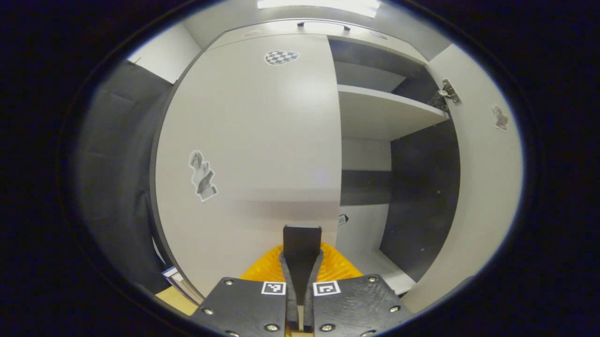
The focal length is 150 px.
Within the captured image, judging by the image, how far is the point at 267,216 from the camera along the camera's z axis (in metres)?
0.135

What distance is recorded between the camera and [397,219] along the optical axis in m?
0.345

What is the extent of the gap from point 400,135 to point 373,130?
0.098m

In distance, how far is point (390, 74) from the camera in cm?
22.9

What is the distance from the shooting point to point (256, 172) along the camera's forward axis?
5.37 inches

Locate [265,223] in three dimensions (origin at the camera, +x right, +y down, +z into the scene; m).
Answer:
(-0.032, 0.057, 0.135)

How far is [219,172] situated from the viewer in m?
0.137

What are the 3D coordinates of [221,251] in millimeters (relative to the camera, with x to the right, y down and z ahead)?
(-91, 106, 135)

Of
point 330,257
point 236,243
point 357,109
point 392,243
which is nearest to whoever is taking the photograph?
point 330,257

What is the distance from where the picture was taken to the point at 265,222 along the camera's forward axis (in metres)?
0.135

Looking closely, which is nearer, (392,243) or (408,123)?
(408,123)

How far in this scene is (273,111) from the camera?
0.454ft

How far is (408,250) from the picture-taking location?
252 mm

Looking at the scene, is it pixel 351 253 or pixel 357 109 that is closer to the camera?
pixel 357 109

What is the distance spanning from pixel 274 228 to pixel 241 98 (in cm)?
16.0

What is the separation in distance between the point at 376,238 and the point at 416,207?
0.210 m

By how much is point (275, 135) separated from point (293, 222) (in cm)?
9.5

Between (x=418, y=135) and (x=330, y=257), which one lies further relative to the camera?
(x=418, y=135)

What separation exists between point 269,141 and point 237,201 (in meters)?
0.073

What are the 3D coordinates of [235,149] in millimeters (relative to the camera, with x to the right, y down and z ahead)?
(-62, -24, 137)

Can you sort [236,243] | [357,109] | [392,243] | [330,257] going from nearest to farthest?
[330,257] → [236,243] → [357,109] → [392,243]

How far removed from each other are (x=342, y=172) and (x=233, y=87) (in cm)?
35.4

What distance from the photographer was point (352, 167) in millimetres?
407
